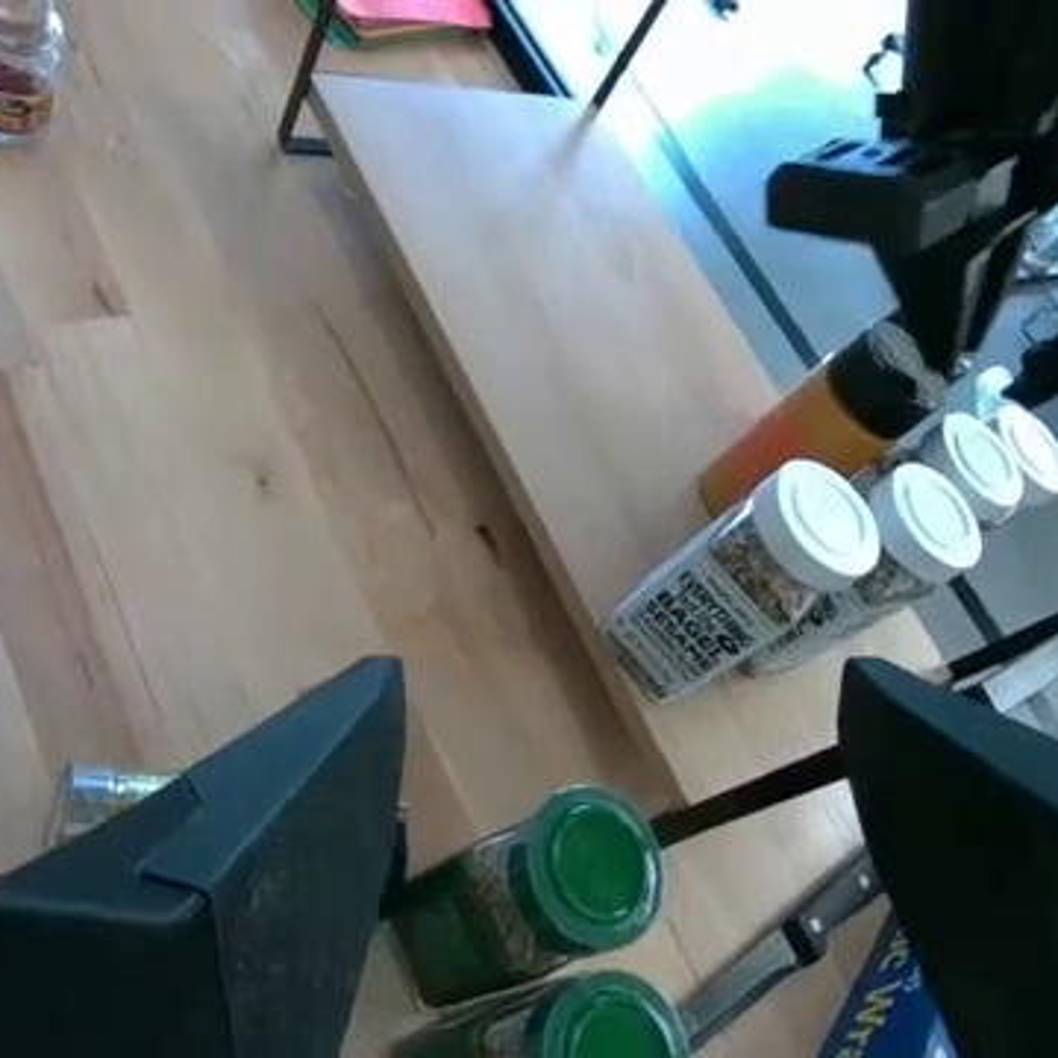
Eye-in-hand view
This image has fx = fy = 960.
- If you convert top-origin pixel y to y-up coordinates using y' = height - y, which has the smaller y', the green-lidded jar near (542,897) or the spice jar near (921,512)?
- The green-lidded jar
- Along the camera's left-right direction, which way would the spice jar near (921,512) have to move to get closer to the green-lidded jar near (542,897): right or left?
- Left
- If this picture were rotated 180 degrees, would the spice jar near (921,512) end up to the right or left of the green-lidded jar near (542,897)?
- Left
